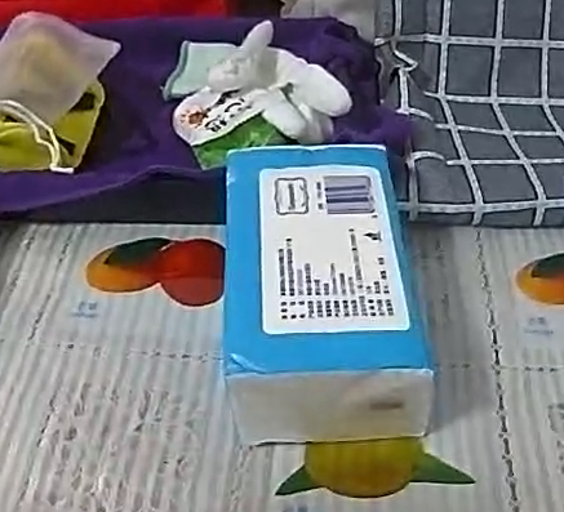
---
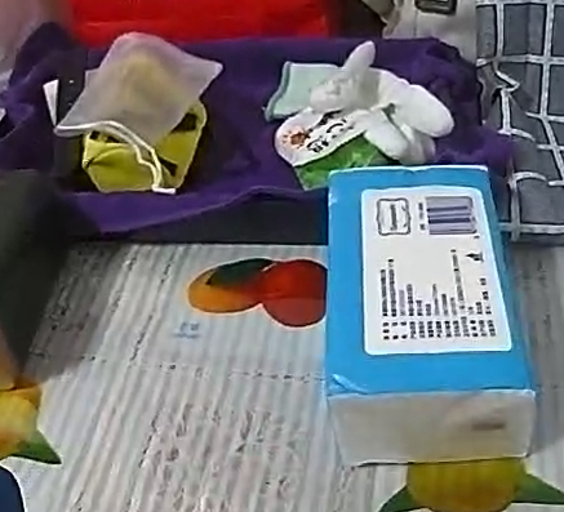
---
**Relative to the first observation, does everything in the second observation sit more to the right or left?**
right

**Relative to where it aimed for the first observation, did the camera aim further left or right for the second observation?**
left

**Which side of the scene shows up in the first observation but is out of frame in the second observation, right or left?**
right

